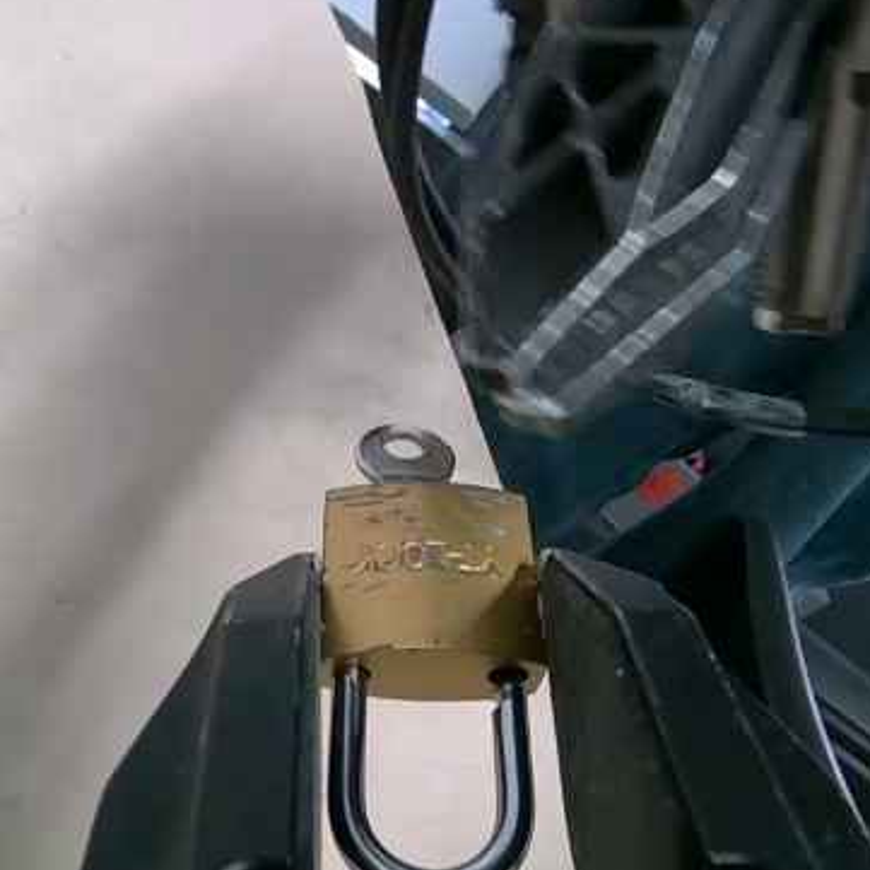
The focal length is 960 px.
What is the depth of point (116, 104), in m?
0.257
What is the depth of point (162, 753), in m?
0.069
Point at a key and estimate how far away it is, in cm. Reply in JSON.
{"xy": [406, 451], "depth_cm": 11.3}
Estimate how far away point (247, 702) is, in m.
0.072
